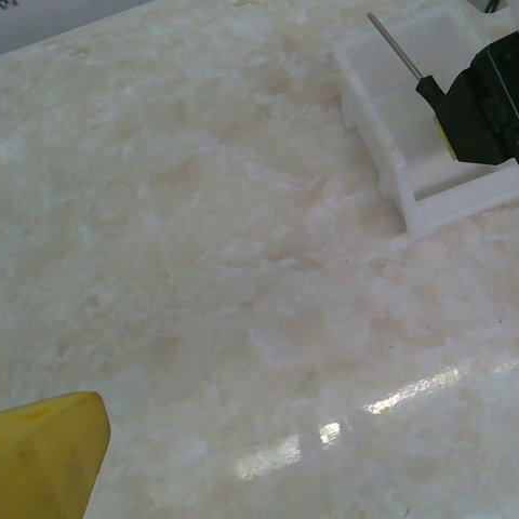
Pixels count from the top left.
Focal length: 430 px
Does the direction the gripper faces take it within 5 cm of the screwdriver at (x=429, y=89)? (Y/N)
N
Report the distance the screwdriver at (x=429, y=89) lies ahead of the fingertips along the gripper's heading.
Approx. 25.3 cm.
